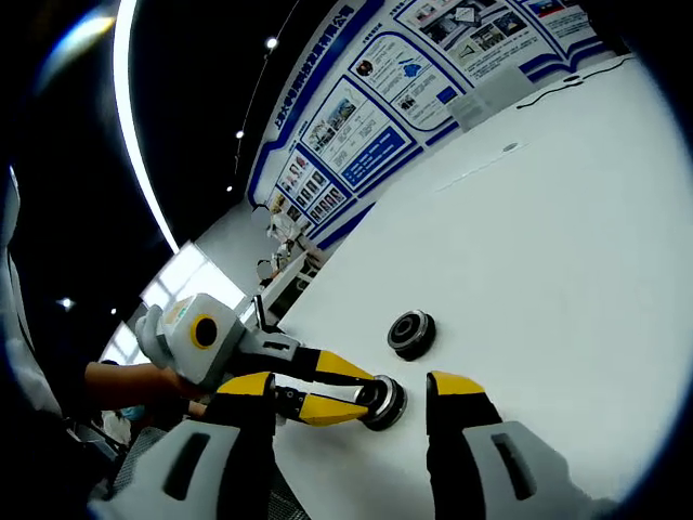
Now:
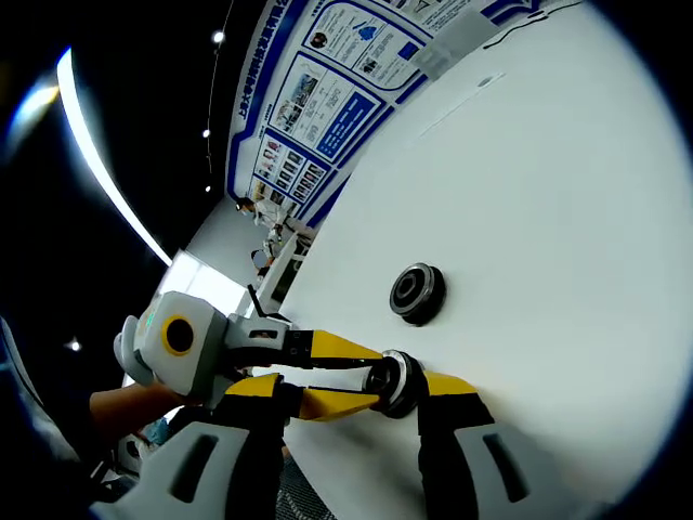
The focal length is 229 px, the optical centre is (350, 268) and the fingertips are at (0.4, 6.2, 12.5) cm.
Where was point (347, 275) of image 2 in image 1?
[352, 307]
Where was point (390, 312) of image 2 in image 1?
[386, 345]
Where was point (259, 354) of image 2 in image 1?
[268, 362]
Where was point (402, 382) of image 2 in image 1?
[387, 401]
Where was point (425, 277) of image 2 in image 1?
[420, 322]
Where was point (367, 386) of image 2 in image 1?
[357, 400]
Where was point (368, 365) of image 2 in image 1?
[360, 385]
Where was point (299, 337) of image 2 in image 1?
[306, 353]
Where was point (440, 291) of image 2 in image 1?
[430, 336]
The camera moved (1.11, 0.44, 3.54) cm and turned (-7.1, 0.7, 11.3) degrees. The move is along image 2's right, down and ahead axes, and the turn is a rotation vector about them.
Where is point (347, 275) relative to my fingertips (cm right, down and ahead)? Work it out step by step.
Same point in image 1: (352, 307)
Lens distortion: small
Corrected for the turn = (352, 307) rotated by (7.1, -0.7, -11.3) degrees = (354, 278)
Parallax in x = 354 − 347 = 7 px, too small to triangulate
Estimated depth ≈ 33.7 cm
Right of the camera ≈ -0.6 cm
Down from the camera ≈ 1.1 cm
From the fingertips = (right, down, depth) − fingertips = (-0.6, 1.1, 33.7) − (0.4, 6.2, 12.5) = (-1.0, -5.1, 21.2) cm
Is that point where the fingertips would close? no
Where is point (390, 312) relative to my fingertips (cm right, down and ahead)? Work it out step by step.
Same point in image 1: (386, 345)
Lens distortion: small
Corrected for the turn = (386, 345) rotated by (7.1, -0.7, -11.3) degrees = (393, 307)
Parallax in y = 307 − 312 = -5 px, too small to triangulate
Estimated depth ≈ 19.7 cm
Right of the camera = (x − centre x) × depth / focal length = (390 − 350) × 19.7 / 229 = 3.4 cm
Down from the camera = (y − centre y) × depth / focal length = (312 − 268) × 19.7 / 229 = 3.8 cm
From the fingertips = (right, down, depth) − fingertips = (3.4, 3.8, 19.7) − (0.4, 6.2, 12.5) = (3.0, -2.4, 7.2) cm
Is that point where the fingertips would close? no
